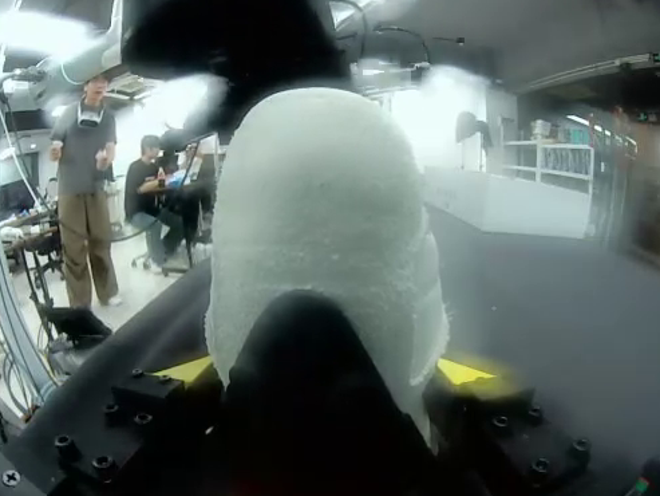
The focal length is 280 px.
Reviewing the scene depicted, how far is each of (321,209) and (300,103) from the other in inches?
1.30

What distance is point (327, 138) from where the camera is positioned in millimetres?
73

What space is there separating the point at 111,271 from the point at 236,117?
209.8 centimetres

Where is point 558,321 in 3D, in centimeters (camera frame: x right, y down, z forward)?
(18.3, 5.5, 16.5)

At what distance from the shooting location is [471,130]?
4145mm

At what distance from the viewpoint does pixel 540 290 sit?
8.61 inches

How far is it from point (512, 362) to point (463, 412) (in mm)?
100

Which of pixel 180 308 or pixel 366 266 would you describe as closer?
pixel 366 266

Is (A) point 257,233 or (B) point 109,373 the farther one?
(B) point 109,373

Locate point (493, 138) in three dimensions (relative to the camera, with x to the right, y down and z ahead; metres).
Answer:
(2.883, -1.965, 4.147)

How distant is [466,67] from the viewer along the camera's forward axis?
3.801m

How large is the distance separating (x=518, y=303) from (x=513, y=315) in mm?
26

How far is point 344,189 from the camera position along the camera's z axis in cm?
7.3

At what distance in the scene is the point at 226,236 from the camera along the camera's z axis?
0.079 m

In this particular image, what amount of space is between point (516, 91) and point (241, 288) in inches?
231.20

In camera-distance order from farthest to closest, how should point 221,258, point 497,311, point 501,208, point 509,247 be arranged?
point 501,208, point 509,247, point 497,311, point 221,258

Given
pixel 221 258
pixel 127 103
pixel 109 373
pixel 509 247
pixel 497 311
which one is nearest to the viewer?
pixel 221 258

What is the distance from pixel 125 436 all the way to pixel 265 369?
0.044 meters

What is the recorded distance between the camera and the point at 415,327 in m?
0.078

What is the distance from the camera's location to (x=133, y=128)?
3.968 meters

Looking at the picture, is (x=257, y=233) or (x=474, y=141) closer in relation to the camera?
(x=257, y=233)

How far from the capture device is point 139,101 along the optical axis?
12.686 feet

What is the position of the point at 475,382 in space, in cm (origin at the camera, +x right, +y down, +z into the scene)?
(4.7, 4.2, 7.4)
